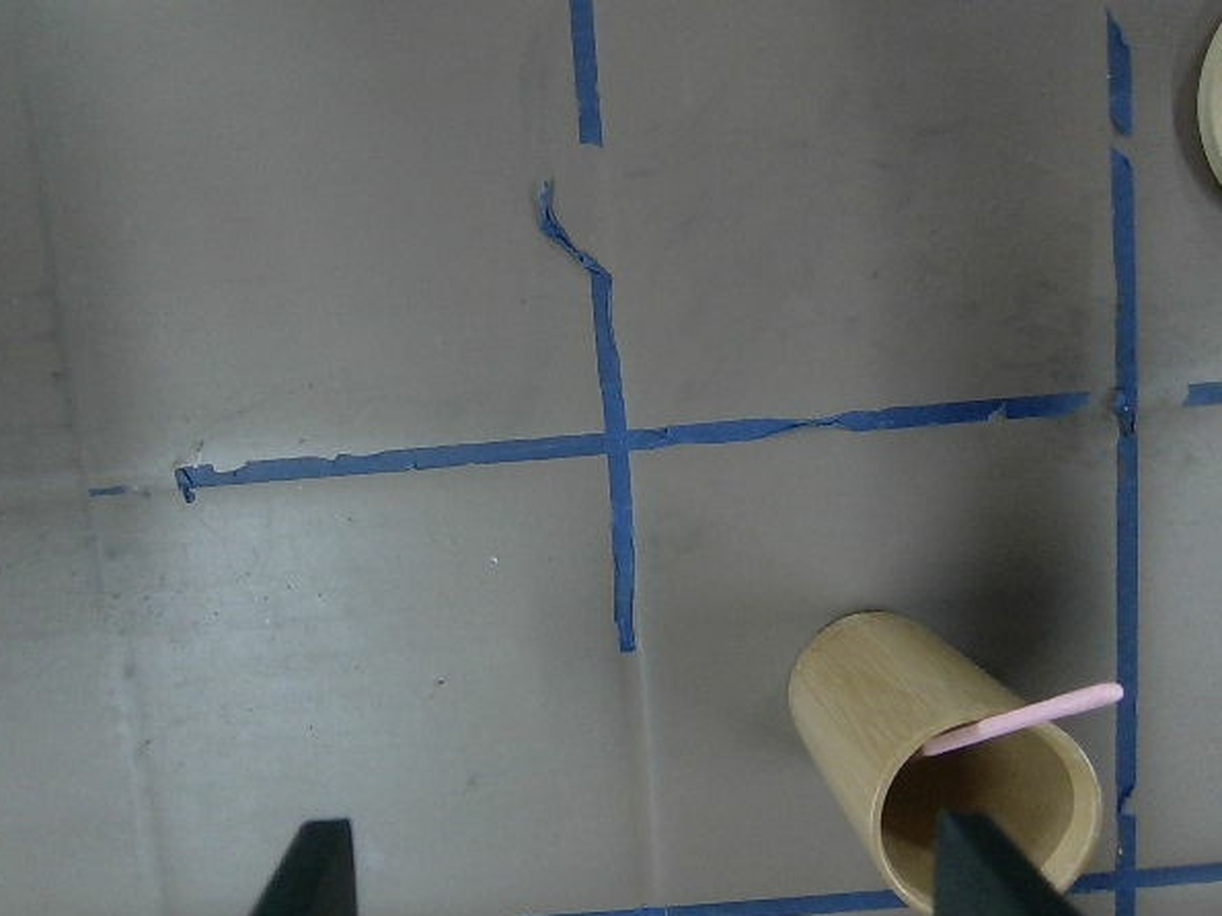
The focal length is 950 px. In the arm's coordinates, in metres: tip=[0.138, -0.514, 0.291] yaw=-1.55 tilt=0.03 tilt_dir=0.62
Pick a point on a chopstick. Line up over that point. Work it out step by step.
Chopstick: pixel (1025, 715)
Where the gripper would land: (606, 573)
Gap right in the image ≈ 0.139 m
Gap up in the image ≈ -0.031 m
Image right, in the arm's axes = (cos(yaw), sin(yaw)) = (cos(-1.55), sin(-1.55)) = (0.021, -1.000)
Image up, in the arm's axes = (-sin(yaw), cos(yaw)) = (1.000, 0.021)
Move = gap right * image right + gap up * image up = 0.139 * (0.021, -1.000) + (-0.031) * (1.000, 0.021) = (-0.028, -0.140) m
New position = tip + move = (0.138, -0.514) + (-0.028, -0.140) = (0.110, -0.654) m
Distance to move = sqrt((-0.028)^2 + (-0.140)^2) = 0.143 m
Lined up to begin with (within 0.02 m)? 0.143 >= 0.02, so no
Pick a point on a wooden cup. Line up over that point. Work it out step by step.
Wooden cup: pixel (935, 789)
Where the gripper would land: (606, 573)
Gap right in the image ≈ 0.144 m
Gap up in the image ≈ -0.094 m
Image right, in the arm's axes = (cos(yaw), sin(yaw)) = (cos(-1.55), sin(-1.55)) = (0.021, -1.000)
Image up, in the arm's axes = (-sin(yaw), cos(yaw)) = (1.000, 0.021)
Move = gap right * image right + gap up * image up = 0.144 * (0.021, -1.000) + (-0.094) * (1.000, 0.021) = (-0.091, -0.146) m
New position = tip + move = (0.138, -0.514) + (-0.091, -0.146) = (0.047, -0.660) m
Distance to move = sqrt((-0.091)^2 + (-0.146)^2) = 0.172 m
Lined up to begin with (within 0.02 m)? 0.172 >= 0.02, so no
